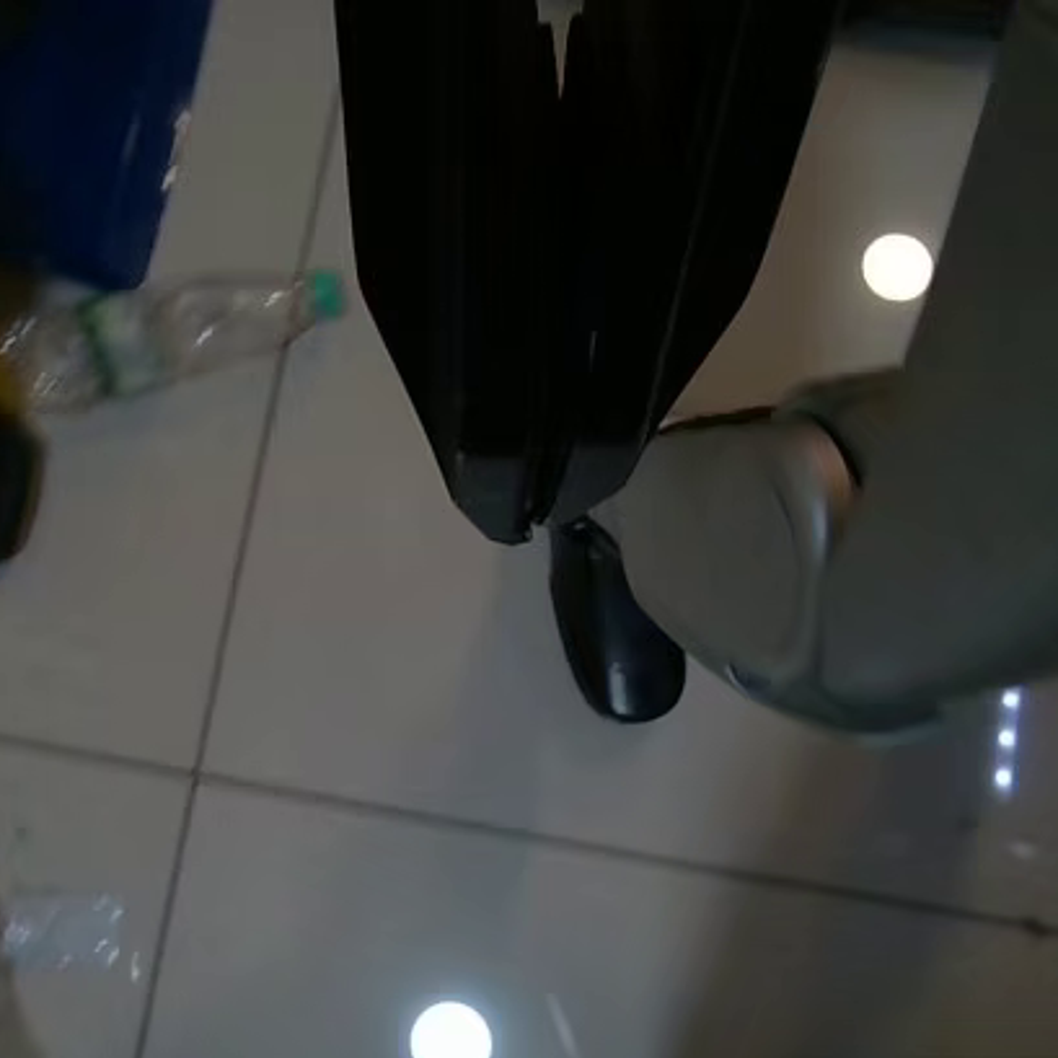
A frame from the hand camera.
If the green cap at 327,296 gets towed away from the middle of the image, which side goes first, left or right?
Left.
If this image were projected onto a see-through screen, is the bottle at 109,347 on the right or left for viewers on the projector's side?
Left.
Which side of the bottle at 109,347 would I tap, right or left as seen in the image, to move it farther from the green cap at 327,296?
Right.
